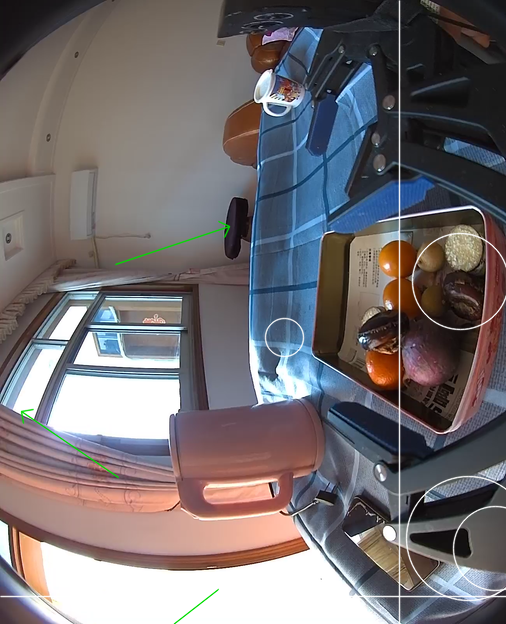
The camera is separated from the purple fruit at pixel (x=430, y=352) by 13 centimeters.
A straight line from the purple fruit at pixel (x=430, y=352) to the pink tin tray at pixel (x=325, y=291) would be 17 centimeters long.
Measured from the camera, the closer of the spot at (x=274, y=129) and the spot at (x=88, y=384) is the spot at (x=274, y=129).
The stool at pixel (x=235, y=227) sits 202 centimeters from the camera.
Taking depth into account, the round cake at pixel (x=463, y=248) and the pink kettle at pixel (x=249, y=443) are 34 centimeters apart.
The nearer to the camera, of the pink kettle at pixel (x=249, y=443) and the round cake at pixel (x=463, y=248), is the round cake.
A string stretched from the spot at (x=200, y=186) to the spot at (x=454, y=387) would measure 267 centimeters.
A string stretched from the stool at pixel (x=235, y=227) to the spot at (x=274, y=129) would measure 163 centimeters.
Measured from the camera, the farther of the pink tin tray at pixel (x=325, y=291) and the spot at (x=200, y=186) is the spot at (x=200, y=186).
